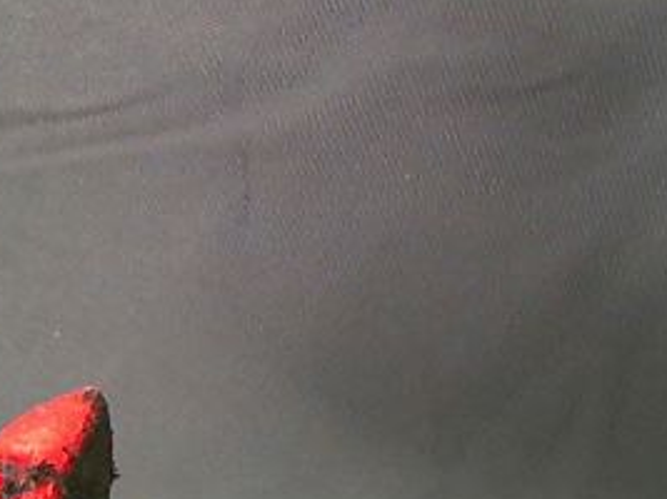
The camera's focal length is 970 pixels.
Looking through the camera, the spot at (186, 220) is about 7.5 in away.
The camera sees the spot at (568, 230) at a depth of 7.4 in.
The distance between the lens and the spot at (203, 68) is 7.0 in.
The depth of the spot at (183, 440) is 8.4 in.
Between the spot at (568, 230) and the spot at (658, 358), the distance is 1.4 in.
